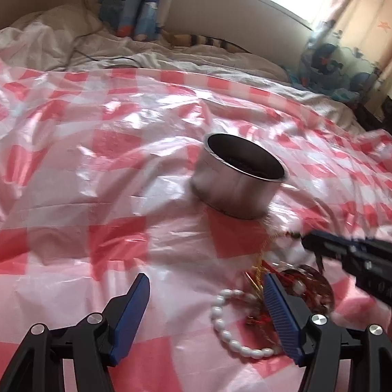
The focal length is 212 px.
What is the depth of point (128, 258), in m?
0.153
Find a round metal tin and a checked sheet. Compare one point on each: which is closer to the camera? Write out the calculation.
Round metal tin: pixel (237, 178), depth ≈ 18.5 cm
Checked sheet: pixel (53, 213), depth ≈ 14.2 cm
Compare the depths: 14.2 < 18.5
Closer: checked sheet
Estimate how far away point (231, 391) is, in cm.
10.9
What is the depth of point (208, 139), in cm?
21.5
